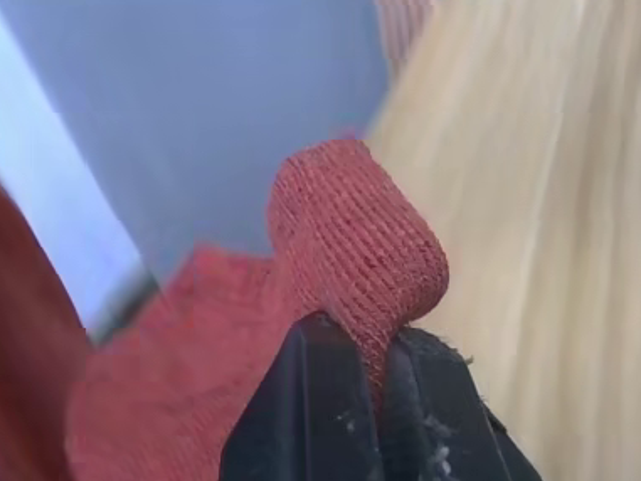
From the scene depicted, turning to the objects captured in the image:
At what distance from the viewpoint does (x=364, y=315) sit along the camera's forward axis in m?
0.087

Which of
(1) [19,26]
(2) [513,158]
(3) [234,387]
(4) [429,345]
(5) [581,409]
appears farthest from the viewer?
(1) [19,26]

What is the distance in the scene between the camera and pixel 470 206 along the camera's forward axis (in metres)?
0.360

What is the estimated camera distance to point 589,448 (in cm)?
23.4

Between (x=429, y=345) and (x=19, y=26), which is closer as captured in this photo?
(x=429, y=345)

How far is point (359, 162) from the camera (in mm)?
107

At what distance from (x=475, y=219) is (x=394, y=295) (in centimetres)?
27.3

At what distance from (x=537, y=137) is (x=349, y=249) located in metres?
0.320

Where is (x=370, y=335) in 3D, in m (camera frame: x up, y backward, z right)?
(-0.012, -0.085, 0.006)

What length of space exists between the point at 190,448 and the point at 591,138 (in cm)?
31.8

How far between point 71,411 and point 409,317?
7.7 cm

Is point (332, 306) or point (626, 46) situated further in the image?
point (626, 46)

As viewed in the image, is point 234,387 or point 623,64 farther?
point 623,64

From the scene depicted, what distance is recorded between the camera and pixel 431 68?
1.560 feet

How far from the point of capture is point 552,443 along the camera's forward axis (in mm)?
241

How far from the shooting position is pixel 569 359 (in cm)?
26.7

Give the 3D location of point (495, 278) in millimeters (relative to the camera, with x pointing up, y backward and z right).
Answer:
(-18, -315, 83)

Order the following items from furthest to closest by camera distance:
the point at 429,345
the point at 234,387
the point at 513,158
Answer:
1. the point at 513,158
2. the point at 234,387
3. the point at 429,345

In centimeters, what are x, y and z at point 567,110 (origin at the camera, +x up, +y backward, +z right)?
(7.5, -39.2, 14.3)

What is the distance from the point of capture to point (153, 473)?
115 millimetres

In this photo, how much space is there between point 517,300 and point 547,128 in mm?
132

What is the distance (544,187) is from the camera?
35.2 cm
